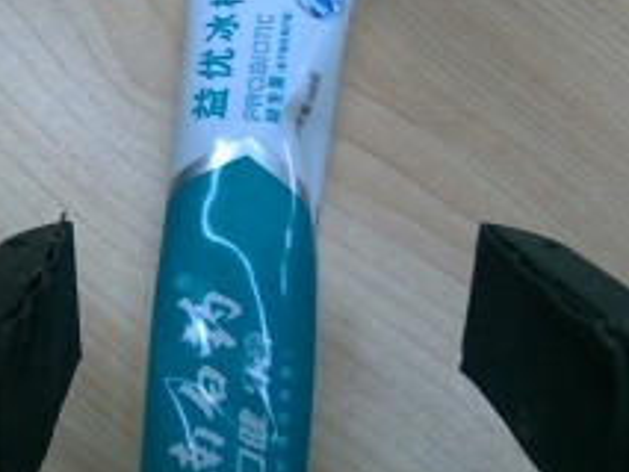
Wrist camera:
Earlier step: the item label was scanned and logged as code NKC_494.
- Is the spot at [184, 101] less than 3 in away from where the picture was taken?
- no
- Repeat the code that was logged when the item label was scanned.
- NKC_494
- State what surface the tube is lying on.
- The tube is lying on a light wood-grain surface.
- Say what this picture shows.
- The picture shows a teal and white toothpaste tube on a wood-grain surface, seen between two black gripper fingers.
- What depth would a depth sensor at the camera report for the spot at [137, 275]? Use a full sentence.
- Looking through the camera, the spot at [137, 275] is about 5.8 in away.
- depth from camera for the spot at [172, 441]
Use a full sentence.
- The picture puts the spot at [172, 441] at a depth of 4.8 in.
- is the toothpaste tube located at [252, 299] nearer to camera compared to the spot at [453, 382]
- yes
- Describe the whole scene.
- A teal and white toothpaste tube with Chinese lettering and the word PROBIOTIC lies on a light wood-grain surface. Two dark gripper fingers come into view from the left and right edges. Shiny reflections run along the tube.
